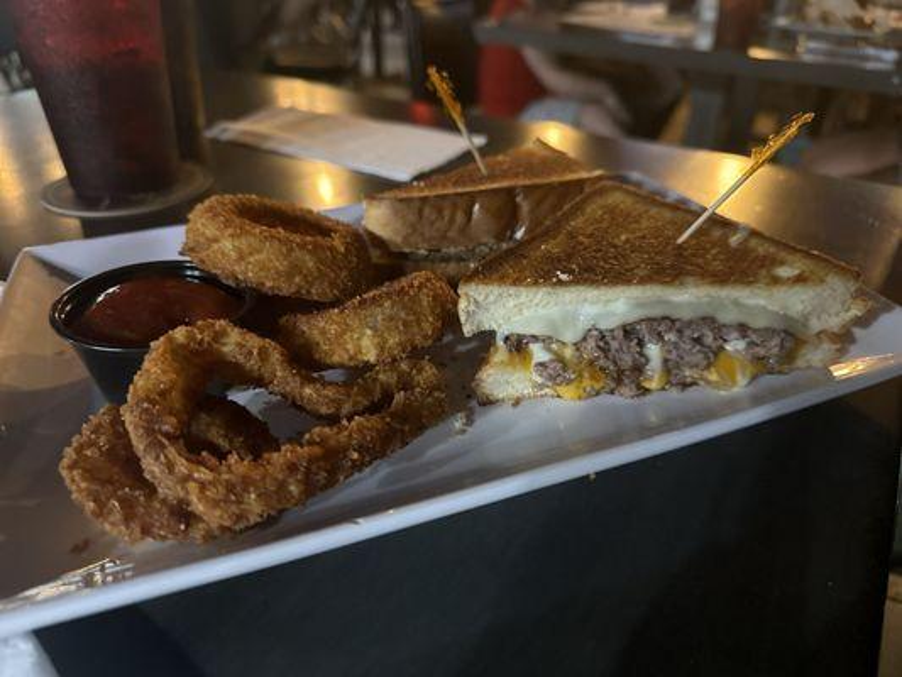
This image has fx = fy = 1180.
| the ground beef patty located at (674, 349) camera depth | 39.9cm. |
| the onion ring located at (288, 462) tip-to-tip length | 9.5cm. |
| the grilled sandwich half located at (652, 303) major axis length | 13.8cm. |
